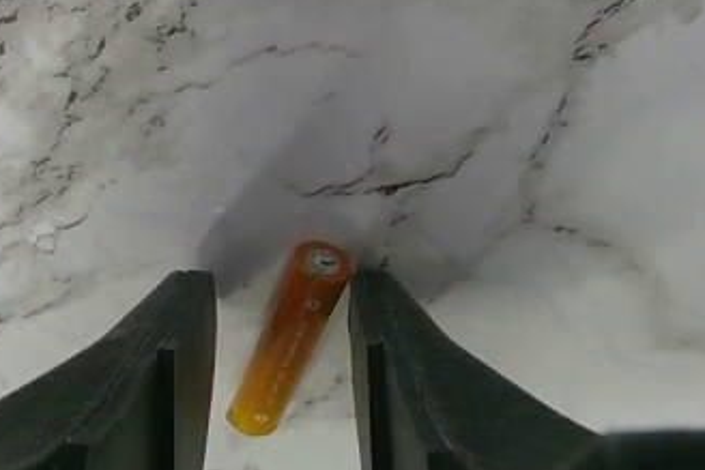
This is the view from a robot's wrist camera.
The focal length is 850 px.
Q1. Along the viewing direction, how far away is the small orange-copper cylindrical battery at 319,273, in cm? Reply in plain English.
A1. The range from the camera to the small orange-copper cylindrical battery at 319,273 is 15 centimetres.

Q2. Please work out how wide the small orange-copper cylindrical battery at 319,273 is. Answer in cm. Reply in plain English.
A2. Side to side, the width of the small orange-copper cylindrical battery at 319,273 is about 1 centimetre.

